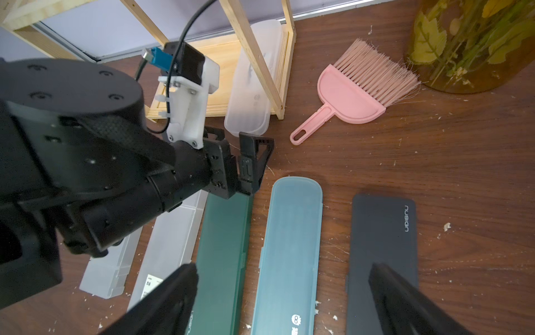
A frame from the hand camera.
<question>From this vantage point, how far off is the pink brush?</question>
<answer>30.5cm</answer>
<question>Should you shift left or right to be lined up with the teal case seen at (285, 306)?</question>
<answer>Right</answer>
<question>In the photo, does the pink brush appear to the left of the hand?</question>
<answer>Nope</answer>
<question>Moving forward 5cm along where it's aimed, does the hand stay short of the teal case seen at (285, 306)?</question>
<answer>Yep</answer>
